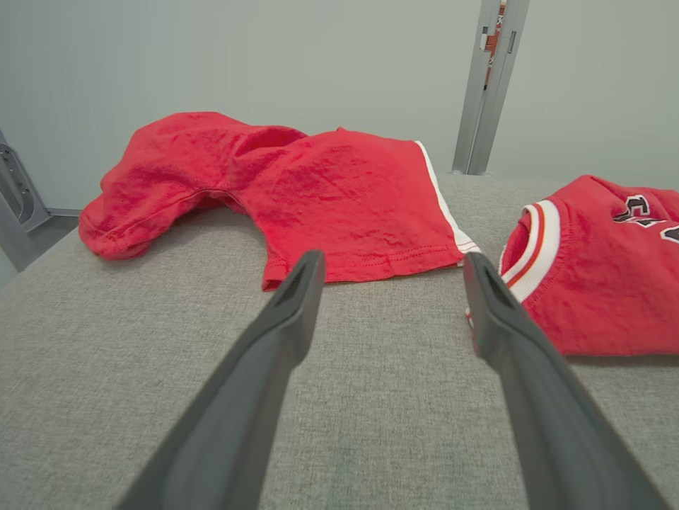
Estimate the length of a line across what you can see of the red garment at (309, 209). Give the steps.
Physical size ≈ 28.4 cm
Endpoints: (101, 184), (458, 227)
Size in the image = √((458 - 101)² + (227 - 184)²) = 360 px
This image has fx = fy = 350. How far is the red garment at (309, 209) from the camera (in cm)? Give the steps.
Depth = focal length · physical size / size in the image = 350 · 28.4 / 360 = 27.6 cm
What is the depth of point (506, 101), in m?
0.644
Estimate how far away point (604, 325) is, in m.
0.194
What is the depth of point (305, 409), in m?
0.173
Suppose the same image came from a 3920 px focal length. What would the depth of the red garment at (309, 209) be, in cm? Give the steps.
Depth = focal length · physical size / size in the image = 3920 · 28.4 / 360 = 309.2 cm
